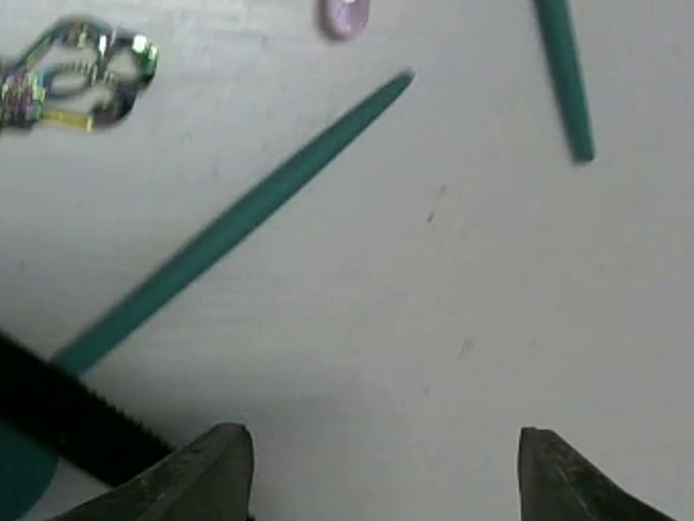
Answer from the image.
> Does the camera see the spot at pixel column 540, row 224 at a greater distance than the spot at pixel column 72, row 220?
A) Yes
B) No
A
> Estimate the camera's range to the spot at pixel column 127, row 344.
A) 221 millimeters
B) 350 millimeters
A
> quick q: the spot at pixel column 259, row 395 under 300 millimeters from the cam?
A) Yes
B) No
A
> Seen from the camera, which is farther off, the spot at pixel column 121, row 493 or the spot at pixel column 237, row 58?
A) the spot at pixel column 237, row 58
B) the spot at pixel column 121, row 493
A
